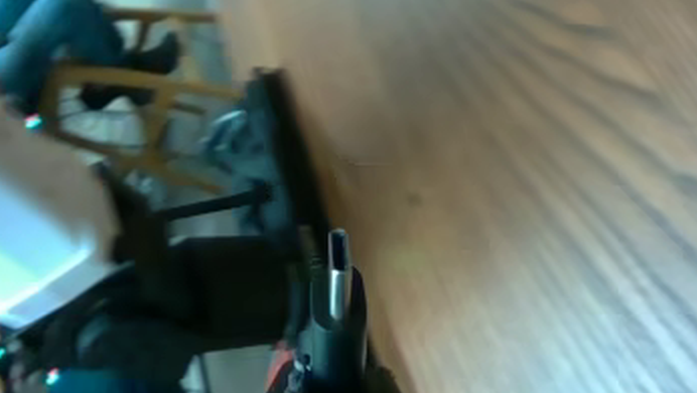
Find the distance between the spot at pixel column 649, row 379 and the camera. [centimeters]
23.4 cm.

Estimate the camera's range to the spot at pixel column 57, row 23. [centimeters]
181.9 cm.

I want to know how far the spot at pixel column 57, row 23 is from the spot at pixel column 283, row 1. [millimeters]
1612 mm.

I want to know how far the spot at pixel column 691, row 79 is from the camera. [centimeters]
22.1 cm.

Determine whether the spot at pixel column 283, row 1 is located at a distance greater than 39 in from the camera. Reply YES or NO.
NO.

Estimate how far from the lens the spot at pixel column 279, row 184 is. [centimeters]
40.5 cm.

